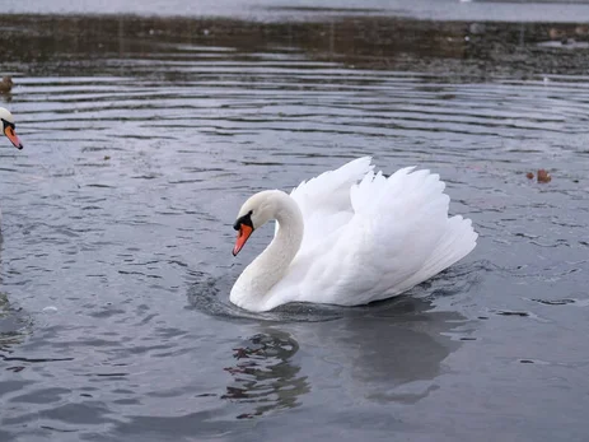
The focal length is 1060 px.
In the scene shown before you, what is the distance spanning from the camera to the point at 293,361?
764 centimetres

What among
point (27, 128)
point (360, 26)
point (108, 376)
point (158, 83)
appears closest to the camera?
point (108, 376)

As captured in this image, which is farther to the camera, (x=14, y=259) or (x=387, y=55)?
(x=387, y=55)

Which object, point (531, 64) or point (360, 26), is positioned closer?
point (531, 64)

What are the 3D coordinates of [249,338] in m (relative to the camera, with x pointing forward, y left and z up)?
(8.11, 0.34, -0.89)

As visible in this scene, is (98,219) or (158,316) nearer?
(158,316)

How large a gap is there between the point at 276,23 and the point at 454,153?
30694 millimetres

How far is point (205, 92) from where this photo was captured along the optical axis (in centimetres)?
2190

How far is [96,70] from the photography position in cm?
2585

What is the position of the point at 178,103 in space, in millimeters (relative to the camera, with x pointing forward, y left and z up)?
(20064, 2177, 2202)

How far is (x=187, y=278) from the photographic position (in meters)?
9.52

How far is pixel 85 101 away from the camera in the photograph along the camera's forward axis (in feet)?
66.7

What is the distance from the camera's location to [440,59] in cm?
3055

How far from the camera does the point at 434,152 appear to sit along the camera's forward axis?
15.5 metres

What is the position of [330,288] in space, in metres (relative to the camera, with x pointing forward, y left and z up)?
(8.53, -0.29, -0.54)

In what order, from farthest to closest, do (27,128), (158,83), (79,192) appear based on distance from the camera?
(158,83)
(27,128)
(79,192)

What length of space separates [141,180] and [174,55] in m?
17.2

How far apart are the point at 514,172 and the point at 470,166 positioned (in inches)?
26.4

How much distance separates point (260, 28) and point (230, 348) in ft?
114

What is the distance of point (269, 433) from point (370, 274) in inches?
88.3

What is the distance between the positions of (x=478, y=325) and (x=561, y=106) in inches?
521

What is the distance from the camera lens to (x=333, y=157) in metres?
15.0

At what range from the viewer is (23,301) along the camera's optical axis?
8786 millimetres
